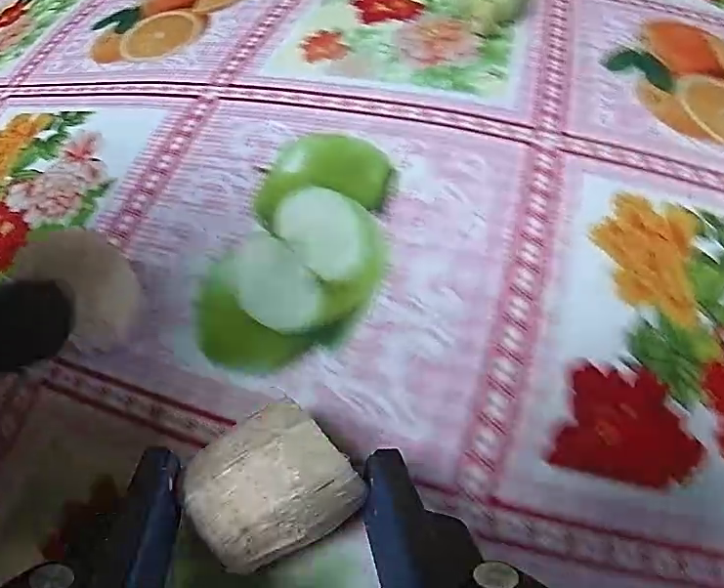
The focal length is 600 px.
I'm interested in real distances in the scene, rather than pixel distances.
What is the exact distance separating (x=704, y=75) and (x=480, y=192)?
126 mm

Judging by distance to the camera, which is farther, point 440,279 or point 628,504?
point 440,279

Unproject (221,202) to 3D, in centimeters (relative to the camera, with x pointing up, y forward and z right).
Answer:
(2.9, 18.3, -4.4)

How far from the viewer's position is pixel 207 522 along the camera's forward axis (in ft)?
0.345

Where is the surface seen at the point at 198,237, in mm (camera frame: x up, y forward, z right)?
(17, 176, -49)

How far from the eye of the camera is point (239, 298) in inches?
6.38

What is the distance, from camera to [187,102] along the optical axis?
0.711ft

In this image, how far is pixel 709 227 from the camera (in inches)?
6.43

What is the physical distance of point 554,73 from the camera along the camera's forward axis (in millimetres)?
208

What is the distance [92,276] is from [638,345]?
0.143 m

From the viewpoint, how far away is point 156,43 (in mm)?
248

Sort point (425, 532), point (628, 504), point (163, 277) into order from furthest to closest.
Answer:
point (163, 277) > point (628, 504) > point (425, 532)

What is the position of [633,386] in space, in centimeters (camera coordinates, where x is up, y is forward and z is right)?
(-2.2, 13.8, 6.8)

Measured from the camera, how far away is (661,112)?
0.194m

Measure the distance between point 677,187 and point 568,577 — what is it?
0.407 feet

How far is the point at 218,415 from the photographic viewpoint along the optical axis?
0.470 ft

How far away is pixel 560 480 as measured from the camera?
127 millimetres

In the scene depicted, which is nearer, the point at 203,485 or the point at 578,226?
the point at 203,485

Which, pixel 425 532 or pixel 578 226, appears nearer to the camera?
pixel 425 532

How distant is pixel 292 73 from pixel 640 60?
141 mm

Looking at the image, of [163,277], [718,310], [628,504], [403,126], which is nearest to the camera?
[628,504]

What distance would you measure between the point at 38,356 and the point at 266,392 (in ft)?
0.184

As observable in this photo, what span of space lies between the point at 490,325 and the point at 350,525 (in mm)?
61
